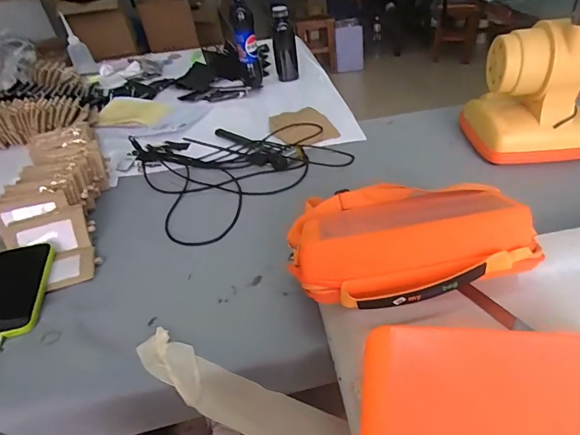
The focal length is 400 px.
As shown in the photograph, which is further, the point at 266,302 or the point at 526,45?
the point at 526,45

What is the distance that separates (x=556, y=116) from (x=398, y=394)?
2.081ft

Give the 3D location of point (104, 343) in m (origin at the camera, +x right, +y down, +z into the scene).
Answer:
(-0.231, 0.160, 0.520)

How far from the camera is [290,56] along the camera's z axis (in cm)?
121.6

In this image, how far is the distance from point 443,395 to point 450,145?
24.97 inches

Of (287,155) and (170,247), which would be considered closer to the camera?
(170,247)

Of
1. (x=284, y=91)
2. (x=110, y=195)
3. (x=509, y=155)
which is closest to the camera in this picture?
(x=509, y=155)

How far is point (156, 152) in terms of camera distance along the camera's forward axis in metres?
0.909

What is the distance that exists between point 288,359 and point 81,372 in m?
0.248

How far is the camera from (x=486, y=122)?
30.98 inches

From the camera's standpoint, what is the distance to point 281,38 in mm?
1202

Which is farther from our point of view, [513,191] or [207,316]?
[513,191]

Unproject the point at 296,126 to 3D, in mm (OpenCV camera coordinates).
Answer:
(18, -203, 936)

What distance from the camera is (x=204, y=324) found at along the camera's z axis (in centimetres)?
51.7

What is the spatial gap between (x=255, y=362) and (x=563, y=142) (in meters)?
0.674

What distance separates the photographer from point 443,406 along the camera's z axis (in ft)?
1.060

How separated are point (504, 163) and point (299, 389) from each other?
0.561 m

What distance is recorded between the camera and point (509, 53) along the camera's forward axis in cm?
67.4

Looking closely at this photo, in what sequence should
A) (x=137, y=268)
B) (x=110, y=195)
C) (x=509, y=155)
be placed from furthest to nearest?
(x=110, y=195) → (x=509, y=155) → (x=137, y=268)

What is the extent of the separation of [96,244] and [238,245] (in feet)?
0.771

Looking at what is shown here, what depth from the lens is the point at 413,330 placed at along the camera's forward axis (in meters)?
0.367

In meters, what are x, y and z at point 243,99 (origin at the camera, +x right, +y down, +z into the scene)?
(-0.120, -0.318, 1.150)

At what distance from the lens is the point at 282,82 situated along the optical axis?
4.020ft
